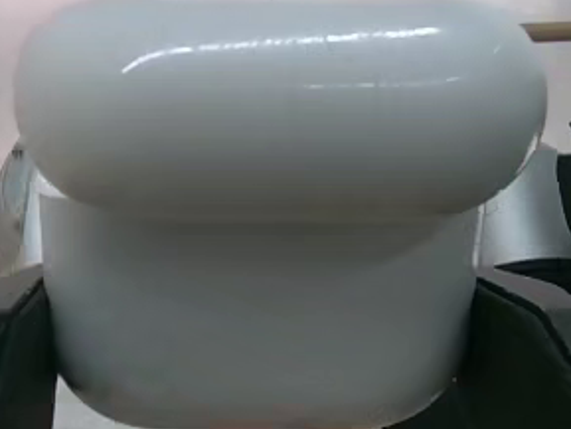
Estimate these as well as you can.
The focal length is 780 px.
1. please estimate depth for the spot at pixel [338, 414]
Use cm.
Somewhere near 9.3 cm.
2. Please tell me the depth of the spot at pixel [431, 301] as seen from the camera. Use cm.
9.0 cm.
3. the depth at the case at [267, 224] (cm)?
Approximately 8.3 cm.
